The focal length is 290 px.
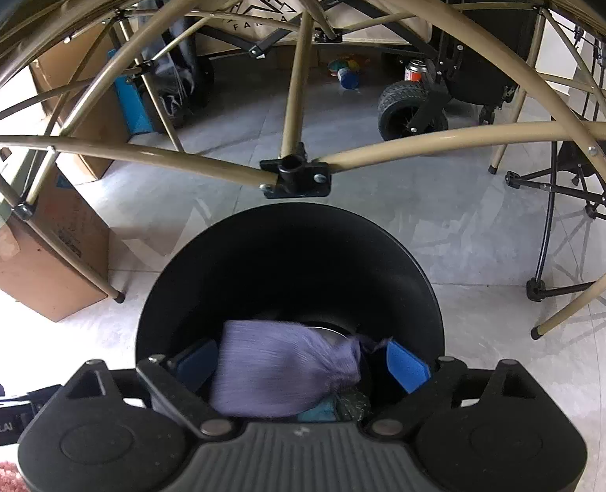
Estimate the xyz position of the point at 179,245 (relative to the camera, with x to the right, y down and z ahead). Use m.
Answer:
(-0.267, -0.006, 0.591)

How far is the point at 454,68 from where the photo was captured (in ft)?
1.560

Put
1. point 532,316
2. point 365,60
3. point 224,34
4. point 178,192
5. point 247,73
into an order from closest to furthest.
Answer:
1. point 532,316
2. point 224,34
3. point 178,192
4. point 365,60
5. point 247,73

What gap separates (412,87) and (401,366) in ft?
2.155

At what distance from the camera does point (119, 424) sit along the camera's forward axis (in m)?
0.046

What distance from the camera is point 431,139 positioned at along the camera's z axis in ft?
0.551

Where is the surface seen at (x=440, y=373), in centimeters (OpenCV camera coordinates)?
(4.3, 3.9, 7.8)

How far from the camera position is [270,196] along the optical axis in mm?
212

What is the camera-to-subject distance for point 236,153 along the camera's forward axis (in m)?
0.743

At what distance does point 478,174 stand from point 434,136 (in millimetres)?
597

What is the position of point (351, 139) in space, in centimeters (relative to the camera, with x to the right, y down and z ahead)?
(12.5, -28.4, 72.8)

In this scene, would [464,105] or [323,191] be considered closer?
[323,191]

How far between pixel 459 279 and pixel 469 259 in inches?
2.12

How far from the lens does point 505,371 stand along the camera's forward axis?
7.0 centimetres

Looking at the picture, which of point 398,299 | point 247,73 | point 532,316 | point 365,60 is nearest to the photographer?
point 398,299

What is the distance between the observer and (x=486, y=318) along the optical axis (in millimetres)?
433

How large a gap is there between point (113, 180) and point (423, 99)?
0.902 meters

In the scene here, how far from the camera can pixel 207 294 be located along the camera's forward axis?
26.1cm

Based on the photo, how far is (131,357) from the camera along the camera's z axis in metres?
0.457

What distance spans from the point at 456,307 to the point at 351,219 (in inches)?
13.63

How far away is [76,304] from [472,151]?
107.3cm

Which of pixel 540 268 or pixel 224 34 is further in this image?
pixel 224 34
